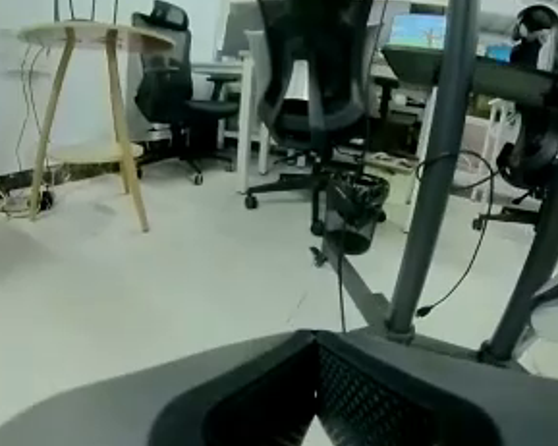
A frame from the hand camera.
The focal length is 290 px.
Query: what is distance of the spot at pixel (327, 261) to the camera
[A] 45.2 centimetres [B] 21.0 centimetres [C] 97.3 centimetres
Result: [C] 97.3 centimetres
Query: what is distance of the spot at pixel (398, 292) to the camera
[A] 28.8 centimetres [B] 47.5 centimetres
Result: [B] 47.5 centimetres
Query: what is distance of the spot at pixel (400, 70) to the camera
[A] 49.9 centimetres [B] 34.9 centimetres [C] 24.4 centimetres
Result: [A] 49.9 centimetres
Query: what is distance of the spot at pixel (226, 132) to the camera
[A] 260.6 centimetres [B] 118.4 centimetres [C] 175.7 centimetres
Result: [A] 260.6 centimetres
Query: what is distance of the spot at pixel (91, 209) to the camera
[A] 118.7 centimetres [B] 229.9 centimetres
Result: [A] 118.7 centimetres
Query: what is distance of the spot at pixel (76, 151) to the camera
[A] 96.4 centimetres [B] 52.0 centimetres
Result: [A] 96.4 centimetres
